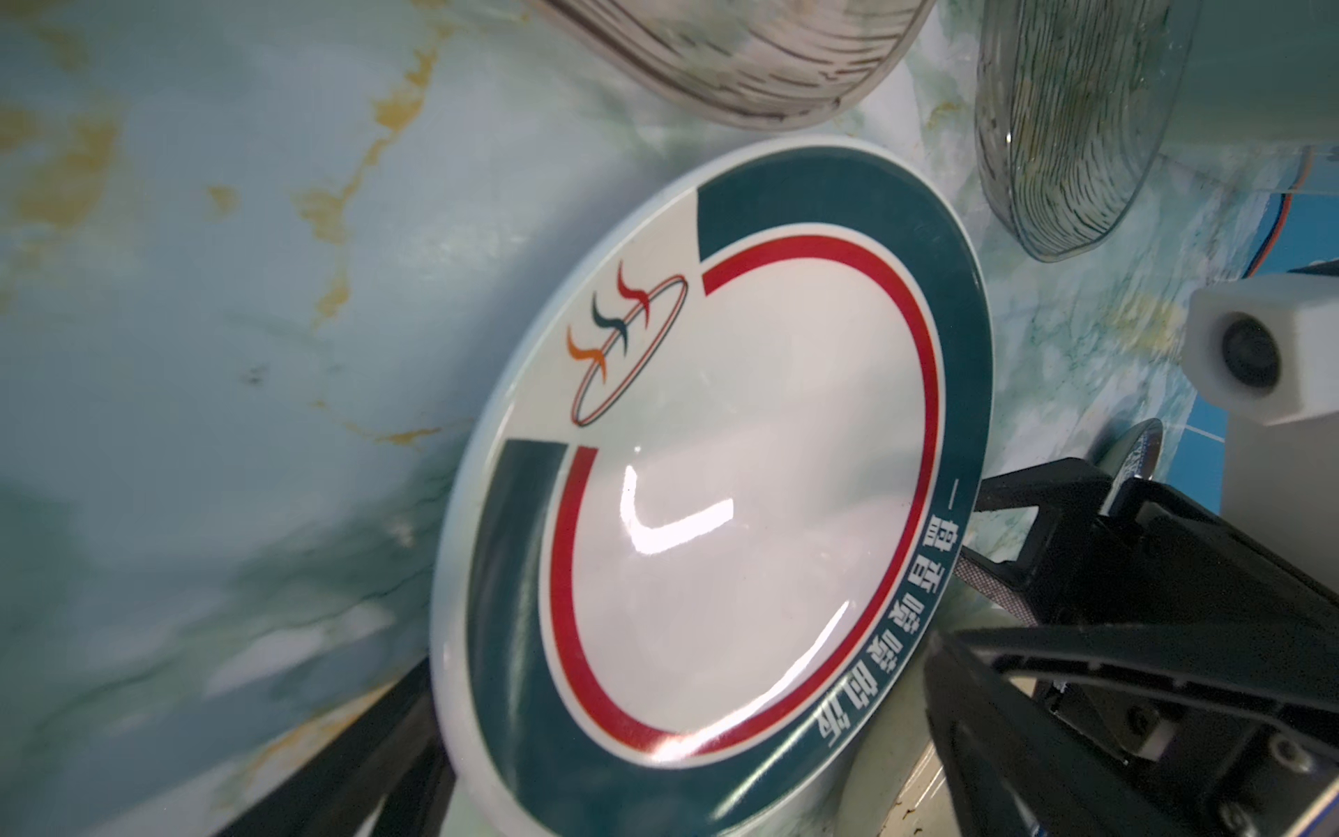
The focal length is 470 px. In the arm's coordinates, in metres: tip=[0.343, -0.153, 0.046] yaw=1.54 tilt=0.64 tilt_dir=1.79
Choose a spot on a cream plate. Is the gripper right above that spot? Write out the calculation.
Cream plate: pixel (713, 495)
Spot straight below the gripper: (634, 591)
Error right in the image ≈ 0.024 m
Error up in the image ≈ 0.016 m
Image right, in the arm's axes = (cos(yaw), sin(yaw)) = (cos(1.54), sin(1.54)) = (0.031, 1.000)
Image up, in the arm's axes = (-sin(yaw), cos(yaw)) = (-1.000, 0.031)
Move = error right · image right + error up · image up = 0.024 · (0.031, 1.000) + 0.016 · (-1.000, 0.031) = (-0.015, 0.024) m
Target = tip + move = (0.343, -0.153) + (-0.015, 0.024) = (0.328, -0.129) m
Length of the move = √((-0.015)² + 0.024²) = 0.028 m
Lined up (within 0.02 m)? 0.028 ≥ 0.02, so no
